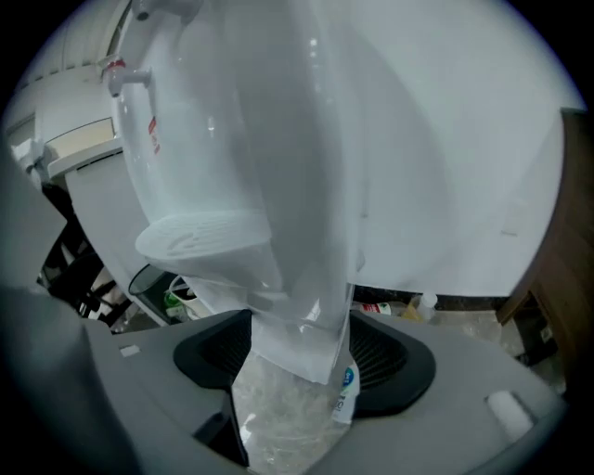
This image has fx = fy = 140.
- Camera-to-spot at [399, 310] range?
- 0.321 m
